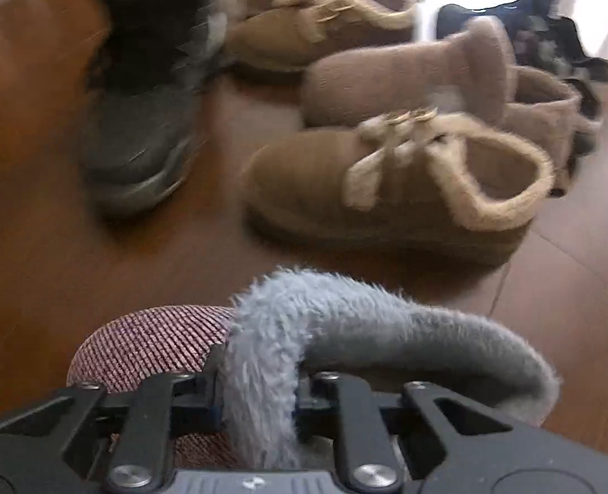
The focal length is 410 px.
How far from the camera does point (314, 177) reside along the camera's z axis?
0.277 meters

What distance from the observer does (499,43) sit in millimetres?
273

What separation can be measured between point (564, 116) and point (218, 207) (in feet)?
1.044

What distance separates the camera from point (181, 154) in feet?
1.026

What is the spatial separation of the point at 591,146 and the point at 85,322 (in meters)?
0.533

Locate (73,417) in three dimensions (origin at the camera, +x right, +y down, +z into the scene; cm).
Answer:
(-4.4, 3.3, 6.9)

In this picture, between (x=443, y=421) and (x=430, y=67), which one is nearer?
(x=443, y=421)

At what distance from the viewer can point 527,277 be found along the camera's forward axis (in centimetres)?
32.3

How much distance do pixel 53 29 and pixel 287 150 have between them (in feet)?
1.682

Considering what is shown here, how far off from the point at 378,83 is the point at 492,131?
0.092 metres

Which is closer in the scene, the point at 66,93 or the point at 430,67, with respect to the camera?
the point at 430,67

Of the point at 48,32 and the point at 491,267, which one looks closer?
the point at 491,267

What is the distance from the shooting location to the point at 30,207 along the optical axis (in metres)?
0.319

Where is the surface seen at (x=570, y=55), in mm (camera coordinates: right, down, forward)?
(280, -198, 347)

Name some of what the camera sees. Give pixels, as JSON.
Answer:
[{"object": "grey fuzzy collar", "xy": [263, 343]}]

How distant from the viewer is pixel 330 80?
0.321 metres

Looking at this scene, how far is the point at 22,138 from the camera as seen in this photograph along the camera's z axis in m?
0.371

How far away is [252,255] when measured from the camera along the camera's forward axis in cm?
30.7
